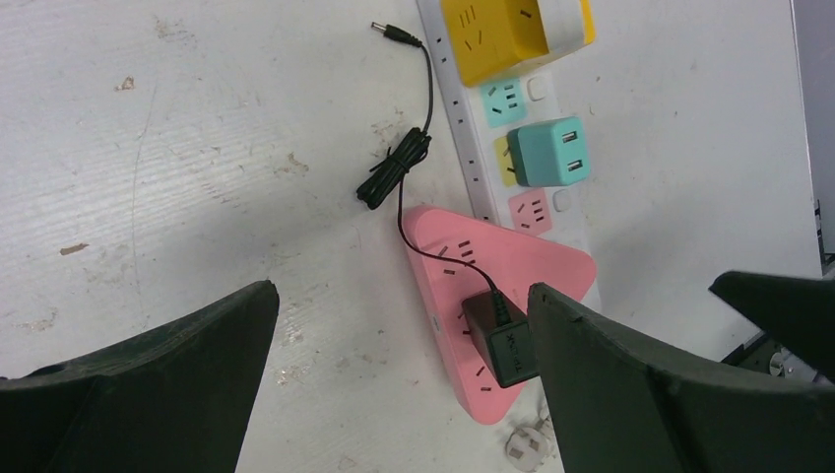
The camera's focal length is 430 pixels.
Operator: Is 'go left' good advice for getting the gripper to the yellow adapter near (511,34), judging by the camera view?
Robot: No
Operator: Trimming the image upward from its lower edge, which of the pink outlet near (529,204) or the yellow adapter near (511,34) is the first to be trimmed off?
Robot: The pink outlet
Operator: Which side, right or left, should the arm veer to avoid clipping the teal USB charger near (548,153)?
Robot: Left
